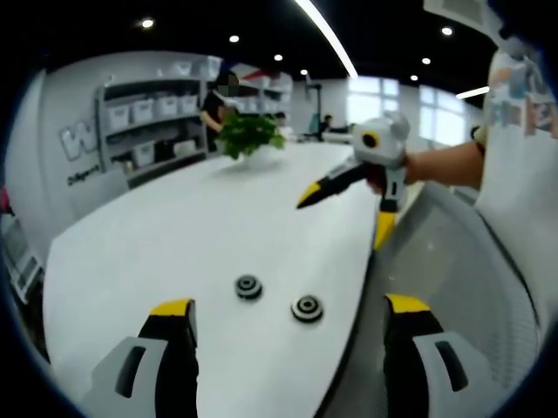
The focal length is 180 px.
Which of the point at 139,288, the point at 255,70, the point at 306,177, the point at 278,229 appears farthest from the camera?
the point at 255,70

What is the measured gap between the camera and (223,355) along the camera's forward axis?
0.178 meters

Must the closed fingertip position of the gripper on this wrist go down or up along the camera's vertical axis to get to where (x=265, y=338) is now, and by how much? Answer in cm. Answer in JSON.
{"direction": "down", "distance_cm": 10.6}

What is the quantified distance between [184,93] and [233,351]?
3.050m

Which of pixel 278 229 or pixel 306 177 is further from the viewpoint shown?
pixel 306 177

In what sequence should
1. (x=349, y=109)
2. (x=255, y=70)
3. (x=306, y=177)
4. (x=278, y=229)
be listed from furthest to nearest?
(x=349, y=109) → (x=255, y=70) → (x=306, y=177) → (x=278, y=229)

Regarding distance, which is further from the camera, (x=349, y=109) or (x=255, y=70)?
(x=349, y=109)

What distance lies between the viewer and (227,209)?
0.538 metres

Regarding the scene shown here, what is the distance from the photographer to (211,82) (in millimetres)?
2034

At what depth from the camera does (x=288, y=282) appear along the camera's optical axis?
0.296 metres

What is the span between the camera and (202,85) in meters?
1.832

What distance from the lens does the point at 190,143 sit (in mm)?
2203

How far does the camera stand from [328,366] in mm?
167

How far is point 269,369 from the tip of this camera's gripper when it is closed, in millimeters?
140

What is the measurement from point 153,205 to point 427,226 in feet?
2.699

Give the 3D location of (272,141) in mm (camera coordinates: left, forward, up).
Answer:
(66, 833, 347)

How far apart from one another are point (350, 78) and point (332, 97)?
0.755 metres

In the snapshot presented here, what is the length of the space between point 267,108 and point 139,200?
3359 mm

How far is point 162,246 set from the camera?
37.5 cm

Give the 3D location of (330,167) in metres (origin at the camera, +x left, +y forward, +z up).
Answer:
(-0.227, 0.926, 0.244)

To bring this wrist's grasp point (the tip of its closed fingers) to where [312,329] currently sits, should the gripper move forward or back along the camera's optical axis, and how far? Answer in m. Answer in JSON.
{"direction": "forward", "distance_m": 0.101}

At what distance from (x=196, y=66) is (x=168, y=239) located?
284.1 cm

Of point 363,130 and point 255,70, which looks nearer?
point 363,130

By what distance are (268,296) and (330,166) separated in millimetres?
825

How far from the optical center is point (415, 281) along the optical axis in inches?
8.07

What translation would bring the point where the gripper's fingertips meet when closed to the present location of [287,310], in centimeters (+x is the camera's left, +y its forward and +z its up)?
(0.2, 13.1, -8.2)

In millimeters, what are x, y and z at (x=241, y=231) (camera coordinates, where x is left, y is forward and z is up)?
(108, 435, -40)
